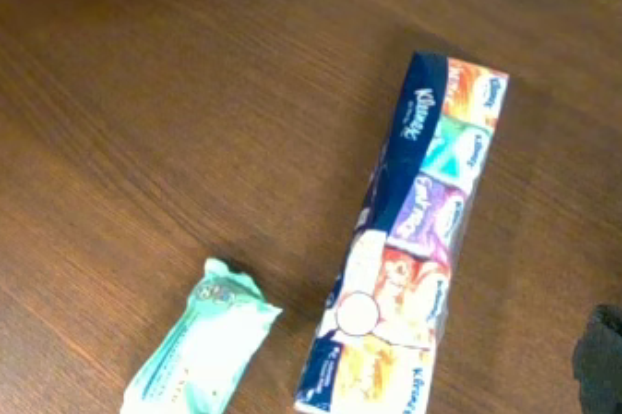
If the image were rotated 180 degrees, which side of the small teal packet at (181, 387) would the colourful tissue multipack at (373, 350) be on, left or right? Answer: left
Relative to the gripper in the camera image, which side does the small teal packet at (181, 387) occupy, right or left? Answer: left
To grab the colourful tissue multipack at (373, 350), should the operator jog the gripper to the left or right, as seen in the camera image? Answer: right
